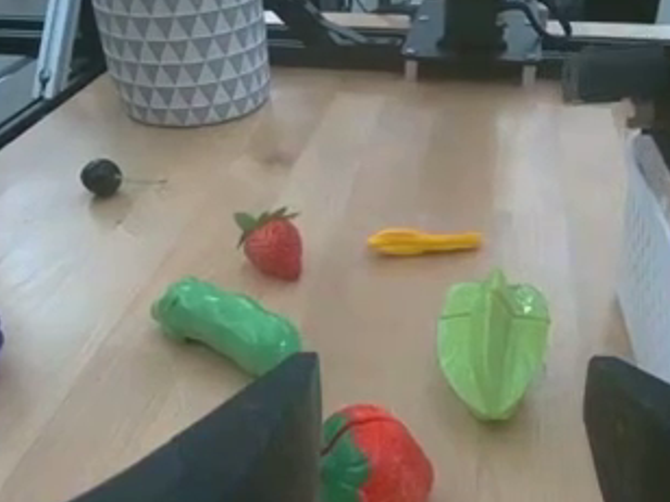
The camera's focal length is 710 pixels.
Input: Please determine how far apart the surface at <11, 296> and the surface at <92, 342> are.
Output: 69mm
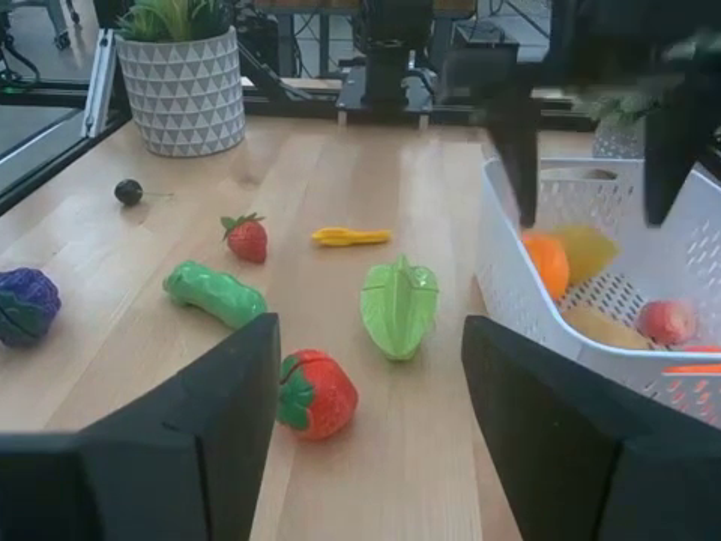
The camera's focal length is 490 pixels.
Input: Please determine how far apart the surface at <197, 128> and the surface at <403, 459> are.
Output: 428mm
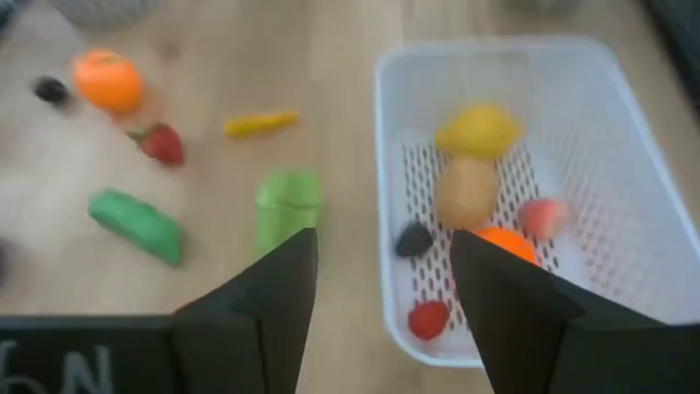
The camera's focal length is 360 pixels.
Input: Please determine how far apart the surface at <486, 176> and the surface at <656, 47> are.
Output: 250mm
